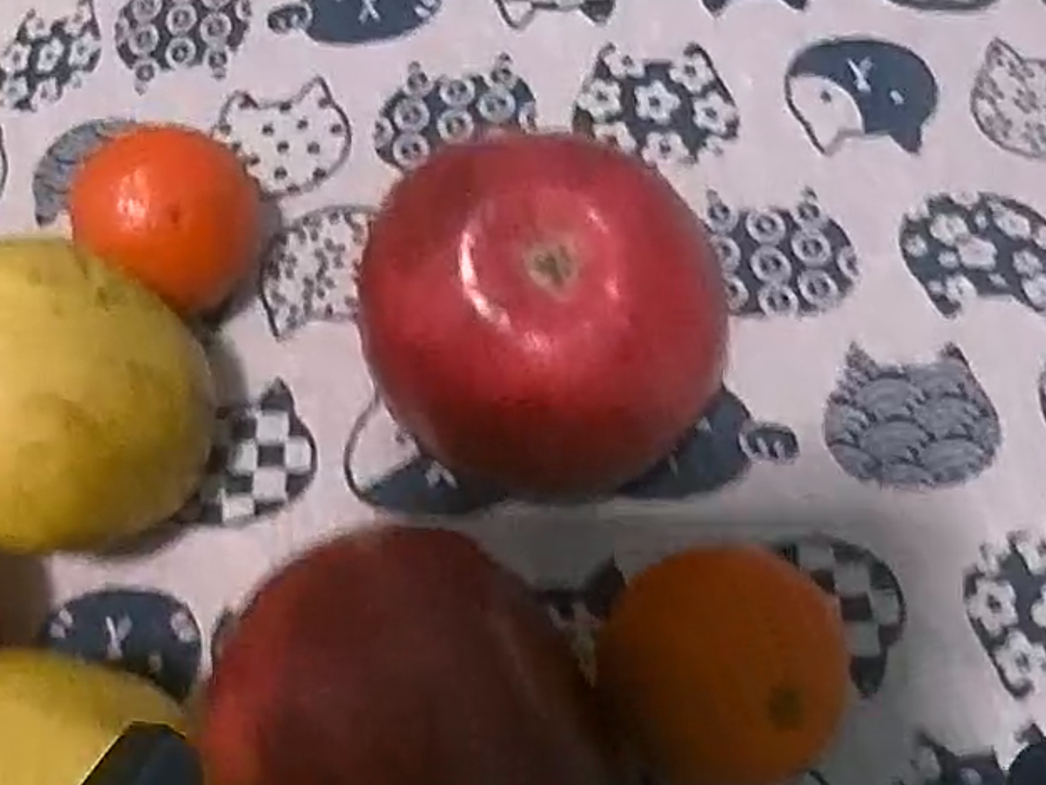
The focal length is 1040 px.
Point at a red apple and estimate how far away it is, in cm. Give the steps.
Position in the image: (543, 288)
Edge pixels: (360, 316), (725, 316)
Size in pixels = 725 - 360 = 365 px
Physical size ≈ 6.7 cm
Distance from the camera = focal length · physical size / size in pixels = 1040 · 6.7 / 365 = 19.1 cm
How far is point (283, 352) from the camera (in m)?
0.235
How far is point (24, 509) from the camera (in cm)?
17.4
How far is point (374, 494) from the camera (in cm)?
22.3
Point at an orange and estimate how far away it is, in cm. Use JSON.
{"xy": [720, 660], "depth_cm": 17.0}
